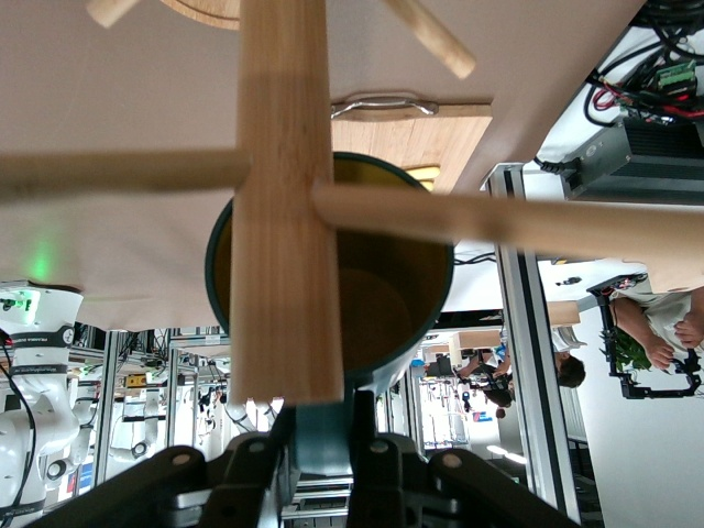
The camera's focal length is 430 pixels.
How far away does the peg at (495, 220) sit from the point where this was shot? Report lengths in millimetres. 80mm
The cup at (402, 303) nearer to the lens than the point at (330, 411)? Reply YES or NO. NO
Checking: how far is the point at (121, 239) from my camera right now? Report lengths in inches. 30.2in
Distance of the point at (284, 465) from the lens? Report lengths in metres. 0.123m
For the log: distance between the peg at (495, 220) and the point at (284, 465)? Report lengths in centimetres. 9.1cm
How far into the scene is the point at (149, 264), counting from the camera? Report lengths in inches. 36.1in
